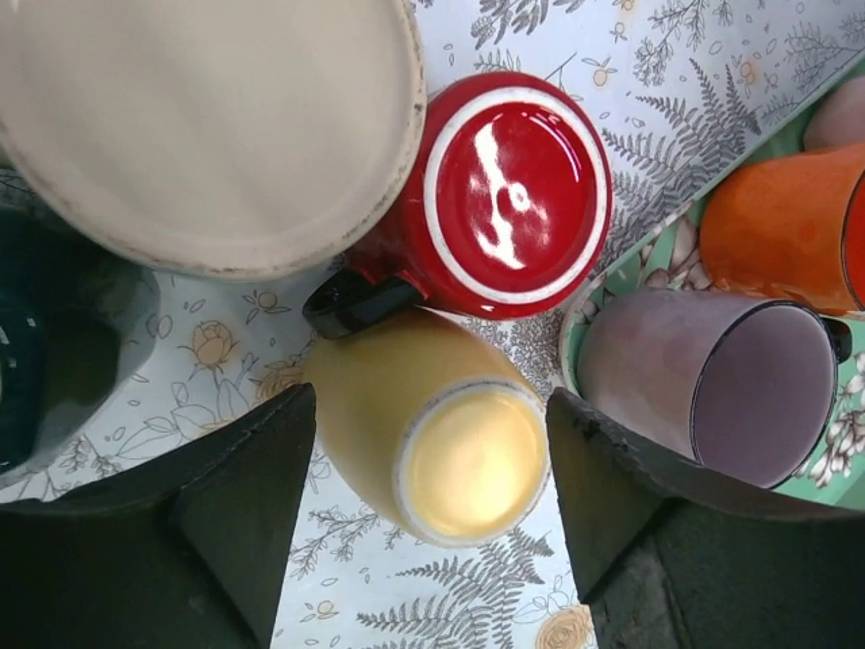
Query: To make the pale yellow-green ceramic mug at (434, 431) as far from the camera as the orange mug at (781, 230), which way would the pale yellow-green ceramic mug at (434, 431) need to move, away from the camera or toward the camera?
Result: away from the camera
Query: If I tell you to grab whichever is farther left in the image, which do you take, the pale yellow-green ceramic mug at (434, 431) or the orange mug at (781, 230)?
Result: the pale yellow-green ceramic mug
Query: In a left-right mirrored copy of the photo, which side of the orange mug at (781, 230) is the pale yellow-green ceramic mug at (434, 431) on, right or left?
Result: right
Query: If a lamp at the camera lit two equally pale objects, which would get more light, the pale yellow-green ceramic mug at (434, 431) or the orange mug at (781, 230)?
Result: the pale yellow-green ceramic mug
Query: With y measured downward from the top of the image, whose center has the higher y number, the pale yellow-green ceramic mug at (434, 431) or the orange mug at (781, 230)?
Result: the pale yellow-green ceramic mug
